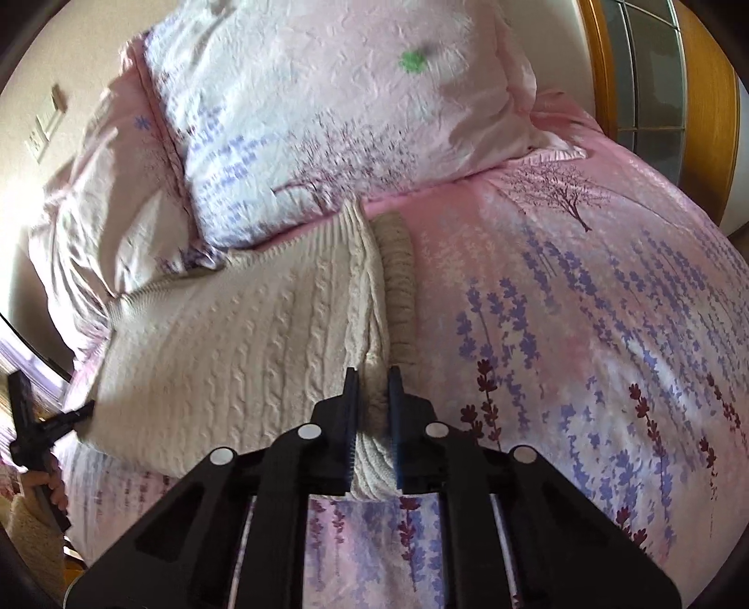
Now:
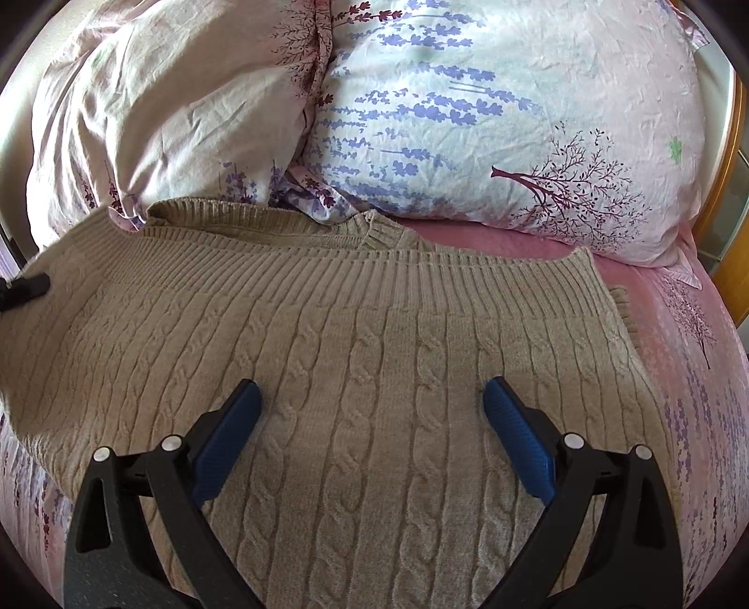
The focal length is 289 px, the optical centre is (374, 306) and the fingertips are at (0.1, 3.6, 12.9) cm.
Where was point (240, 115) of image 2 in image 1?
[151, 229]
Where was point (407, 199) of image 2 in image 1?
[246, 233]
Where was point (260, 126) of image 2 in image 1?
[162, 231]
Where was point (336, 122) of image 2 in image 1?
[198, 208]
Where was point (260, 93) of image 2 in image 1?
[155, 213]
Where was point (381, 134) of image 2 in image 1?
[216, 205]
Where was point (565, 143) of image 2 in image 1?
[300, 143]
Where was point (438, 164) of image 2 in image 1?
[246, 206]
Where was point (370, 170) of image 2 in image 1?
[221, 227]
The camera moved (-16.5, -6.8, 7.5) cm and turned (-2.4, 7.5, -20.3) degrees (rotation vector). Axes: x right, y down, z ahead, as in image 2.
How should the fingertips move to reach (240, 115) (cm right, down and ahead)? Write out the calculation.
Match in image 1: (151, 229)
Lens distortion: too large to triangulate
Depth: about 15.2 cm
Right of the camera: about -9.3 cm
Down from the camera: about -13.3 cm
Offset = (right, down, depth) - fingertips = (-9.3, -13.3, 15.2) - (0.1, 3.6, 12.9) = (-9.4, -16.9, 2.3) cm
If I closed now, would that point be between the fingertips? no
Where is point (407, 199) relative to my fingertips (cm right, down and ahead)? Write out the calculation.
Match in image 1: (246, 233)
Lens distortion: too large to triangulate
Depth: about 19.5 cm
Right of the camera: about 2.4 cm
Down from the camera: about -7.6 cm
Offset = (right, down, depth) - fingertips = (2.4, -7.6, 19.5) - (0.1, 3.6, 12.9) = (2.3, -11.2, 6.6) cm
If I closed now, would that point be between the fingertips? no
